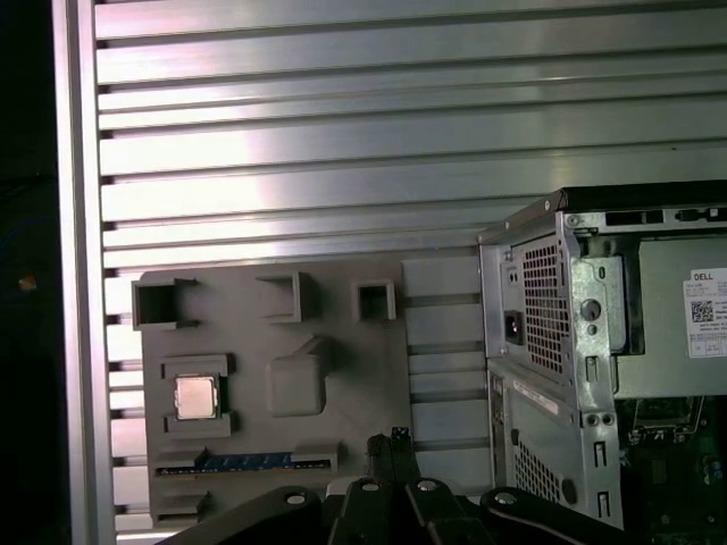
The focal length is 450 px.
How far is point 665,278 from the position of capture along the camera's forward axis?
0.214 m

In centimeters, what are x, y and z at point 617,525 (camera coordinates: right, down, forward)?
(11.3, 11.0, 19.7)

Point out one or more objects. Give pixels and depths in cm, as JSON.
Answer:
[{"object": "cpu", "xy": [195, 397], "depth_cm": 35.5}]

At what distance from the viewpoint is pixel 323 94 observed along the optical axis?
1.255 ft

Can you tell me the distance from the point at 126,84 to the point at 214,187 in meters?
0.121

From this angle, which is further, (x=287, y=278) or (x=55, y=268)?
(x=55, y=268)

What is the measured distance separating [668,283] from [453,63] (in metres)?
0.260

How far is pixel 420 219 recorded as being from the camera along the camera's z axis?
37.7 cm

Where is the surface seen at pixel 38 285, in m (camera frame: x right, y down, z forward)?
(-0.906, 0.021, 1.236)

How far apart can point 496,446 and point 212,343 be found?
0.241 metres

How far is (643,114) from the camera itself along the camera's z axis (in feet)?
1.239

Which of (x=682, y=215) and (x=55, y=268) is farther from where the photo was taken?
(x=55, y=268)

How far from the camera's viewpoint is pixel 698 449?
1.144 ft

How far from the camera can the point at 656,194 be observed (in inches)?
8.06

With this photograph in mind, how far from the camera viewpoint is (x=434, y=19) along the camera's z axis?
0.383 metres

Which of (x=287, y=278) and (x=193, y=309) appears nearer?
(x=287, y=278)

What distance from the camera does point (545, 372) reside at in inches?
10.74

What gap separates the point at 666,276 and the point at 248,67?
349 millimetres
